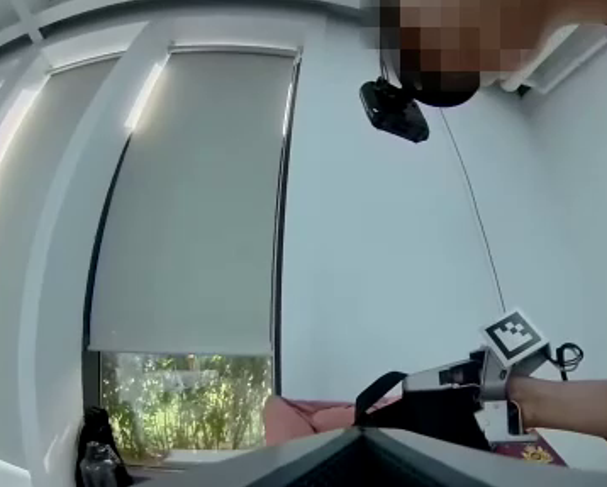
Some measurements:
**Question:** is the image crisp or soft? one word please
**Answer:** soft

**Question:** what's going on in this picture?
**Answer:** someone with a camera strapped to their head is in a white room with tall windows, with a device carrying a black and white square marker at their hand.

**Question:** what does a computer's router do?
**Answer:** passes data between networks

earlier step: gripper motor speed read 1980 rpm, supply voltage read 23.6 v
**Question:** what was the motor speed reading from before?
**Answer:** the motor speed read 1980 rpm.

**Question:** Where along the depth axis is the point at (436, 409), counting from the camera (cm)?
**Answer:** 24.0 cm

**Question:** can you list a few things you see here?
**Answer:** window blinds, plants, a cable, an arm, something pink

